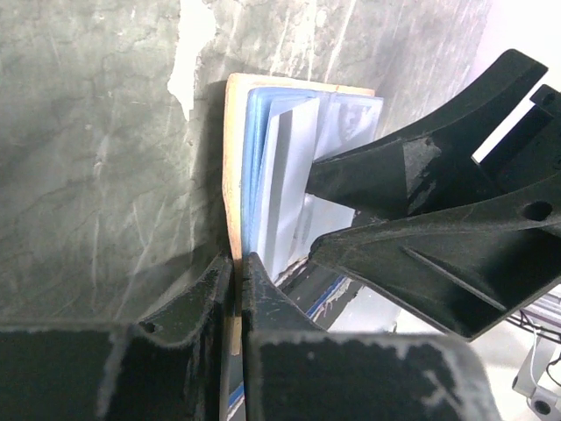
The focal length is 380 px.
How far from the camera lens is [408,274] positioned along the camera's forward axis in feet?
0.533

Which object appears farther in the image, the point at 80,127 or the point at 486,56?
the point at 486,56

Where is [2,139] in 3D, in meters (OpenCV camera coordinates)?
(-0.060, -0.015, 0.077)

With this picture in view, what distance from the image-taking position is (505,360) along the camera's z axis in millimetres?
940

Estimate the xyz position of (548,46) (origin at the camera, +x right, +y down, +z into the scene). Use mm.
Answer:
(396, -244, 584)

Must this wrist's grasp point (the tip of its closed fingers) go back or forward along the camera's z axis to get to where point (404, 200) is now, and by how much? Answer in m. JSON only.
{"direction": "forward", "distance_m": 0.056}

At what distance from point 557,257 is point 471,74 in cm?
54.0

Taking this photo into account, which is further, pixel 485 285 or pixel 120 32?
pixel 485 285

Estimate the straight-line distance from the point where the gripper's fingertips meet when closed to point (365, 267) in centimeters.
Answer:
5.2

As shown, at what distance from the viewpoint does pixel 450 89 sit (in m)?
0.493

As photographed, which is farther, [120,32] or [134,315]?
[134,315]

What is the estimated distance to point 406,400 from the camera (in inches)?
1.21

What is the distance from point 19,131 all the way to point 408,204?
179 millimetres

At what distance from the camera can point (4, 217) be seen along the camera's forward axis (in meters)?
0.083

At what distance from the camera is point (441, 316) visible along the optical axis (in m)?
0.168

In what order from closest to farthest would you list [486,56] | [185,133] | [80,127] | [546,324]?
[80,127], [185,133], [486,56], [546,324]

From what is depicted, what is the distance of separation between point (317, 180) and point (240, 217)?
0.067m

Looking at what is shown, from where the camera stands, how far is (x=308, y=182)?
0.192 meters

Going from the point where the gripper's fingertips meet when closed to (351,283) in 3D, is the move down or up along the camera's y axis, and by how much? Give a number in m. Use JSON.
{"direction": "down", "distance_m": 0.050}

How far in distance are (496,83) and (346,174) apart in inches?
3.11

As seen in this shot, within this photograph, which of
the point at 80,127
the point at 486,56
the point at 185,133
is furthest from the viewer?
the point at 486,56

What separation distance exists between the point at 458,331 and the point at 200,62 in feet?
0.488

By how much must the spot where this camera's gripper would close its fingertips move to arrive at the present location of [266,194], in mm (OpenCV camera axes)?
(10, -25, 5)

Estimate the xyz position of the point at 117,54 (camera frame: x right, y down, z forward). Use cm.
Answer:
(-4.2, -4.0, 9.4)

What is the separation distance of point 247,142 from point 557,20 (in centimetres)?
64.9

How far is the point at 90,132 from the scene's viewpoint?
0.094 m

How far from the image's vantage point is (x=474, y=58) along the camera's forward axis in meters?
0.577
